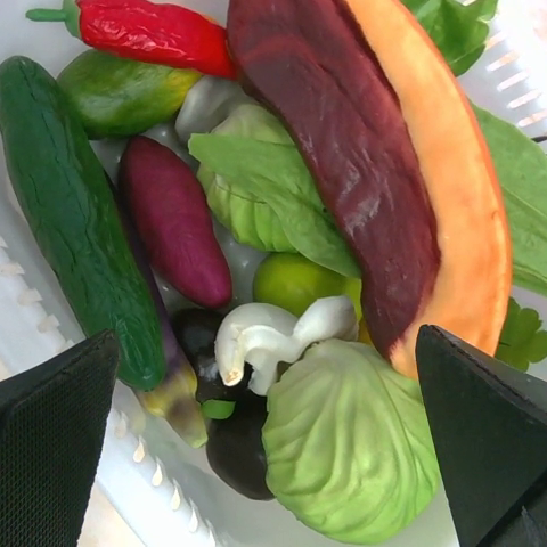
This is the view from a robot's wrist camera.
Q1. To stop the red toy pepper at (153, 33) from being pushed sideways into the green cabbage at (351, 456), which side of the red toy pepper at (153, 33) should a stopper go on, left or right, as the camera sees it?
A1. right

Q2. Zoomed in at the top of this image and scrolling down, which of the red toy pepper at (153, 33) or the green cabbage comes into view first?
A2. the red toy pepper

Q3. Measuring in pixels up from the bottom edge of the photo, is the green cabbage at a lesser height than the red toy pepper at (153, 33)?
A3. yes

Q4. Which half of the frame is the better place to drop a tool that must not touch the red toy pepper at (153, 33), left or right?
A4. right

